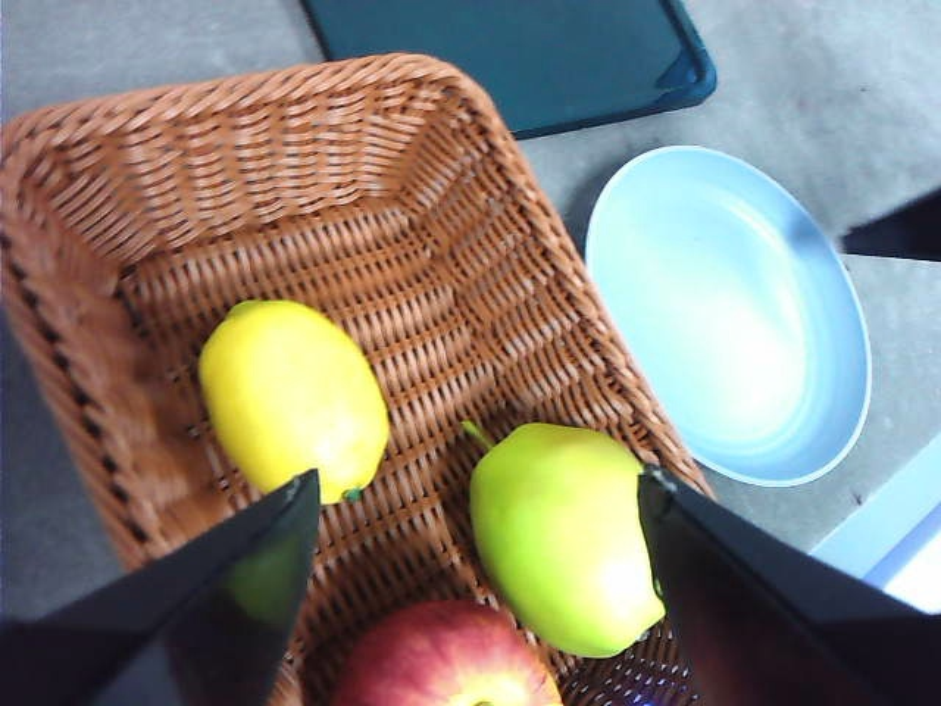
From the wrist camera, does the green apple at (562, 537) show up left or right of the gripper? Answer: Right for the green apple at (562, 537).
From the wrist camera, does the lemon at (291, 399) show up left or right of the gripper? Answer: Left for the lemon at (291, 399).
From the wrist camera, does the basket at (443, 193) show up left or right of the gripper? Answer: Left for the basket at (443, 193).
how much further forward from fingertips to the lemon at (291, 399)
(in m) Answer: 0.08 meters.
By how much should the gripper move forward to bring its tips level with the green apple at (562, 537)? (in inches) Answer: Close to 3 inches.
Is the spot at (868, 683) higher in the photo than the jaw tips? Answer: No.
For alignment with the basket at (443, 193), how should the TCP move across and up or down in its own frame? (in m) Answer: Go 0.02 meters to the left and 0.03 meters up.
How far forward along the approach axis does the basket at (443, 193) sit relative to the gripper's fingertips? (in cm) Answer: Approx. 20 centimeters.
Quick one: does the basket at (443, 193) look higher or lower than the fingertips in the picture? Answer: In the picture, the basket at (443, 193) appears higher than the fingertips.
